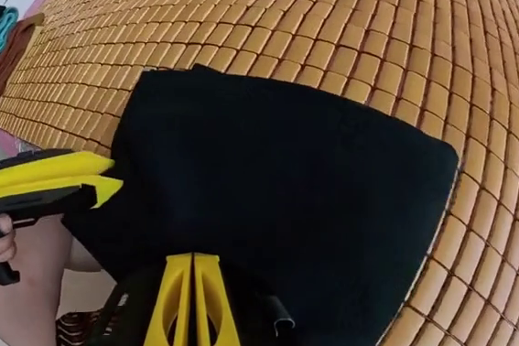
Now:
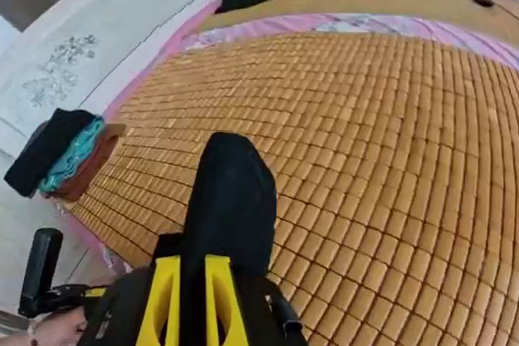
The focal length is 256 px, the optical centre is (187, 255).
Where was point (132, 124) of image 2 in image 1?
[52, 11]
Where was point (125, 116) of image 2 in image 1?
[46, 8]
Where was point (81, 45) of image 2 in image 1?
out of view
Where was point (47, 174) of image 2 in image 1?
out of view
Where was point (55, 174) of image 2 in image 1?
out of view
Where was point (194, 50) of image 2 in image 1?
out of view
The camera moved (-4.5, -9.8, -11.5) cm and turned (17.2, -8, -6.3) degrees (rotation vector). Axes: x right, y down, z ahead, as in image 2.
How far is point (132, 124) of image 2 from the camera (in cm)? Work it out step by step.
In image 1: (52, 11)
Lens distortion: too large to triangulate
Estimated depth ≈ 84.1 cm
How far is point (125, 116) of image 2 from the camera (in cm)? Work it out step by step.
In image 1: (46, 8)
Lens distortion: too large to triangulate
Estimated depth ≈ 90.7 cm
